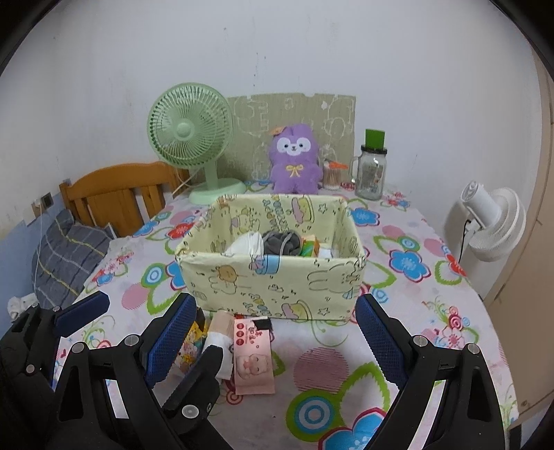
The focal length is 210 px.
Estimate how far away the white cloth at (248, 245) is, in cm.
28.0
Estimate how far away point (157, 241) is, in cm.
40.9
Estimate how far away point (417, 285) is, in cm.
26.8
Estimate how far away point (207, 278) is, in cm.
21.4
